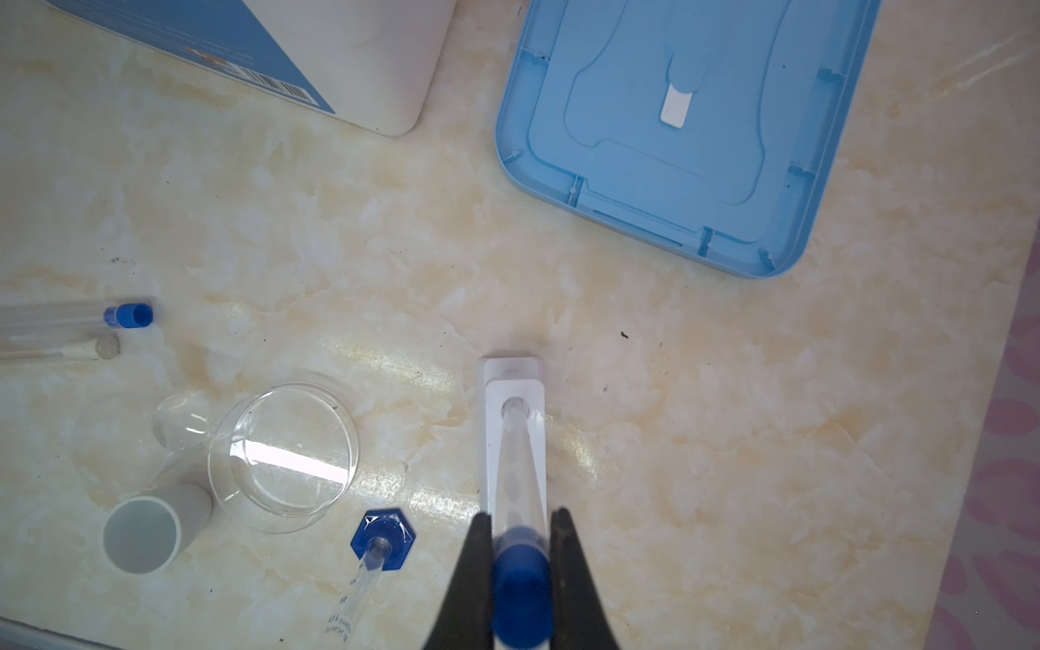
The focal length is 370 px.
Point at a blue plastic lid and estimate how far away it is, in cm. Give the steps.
Pixel: (673, 114)
Edges: (516, 49), (836, 145)
Span in the image = sqrt((836 - 516)^2 + (145 - 49)^2) = 334 px
Actual span ≈ 24.9 cm
Distance from the camera = focal length * actual span / span in the image = 370 * 24.9 / 334 = 27.6 cm
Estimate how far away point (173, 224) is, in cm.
25.1
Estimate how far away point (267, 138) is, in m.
0.256
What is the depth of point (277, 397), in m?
0.256
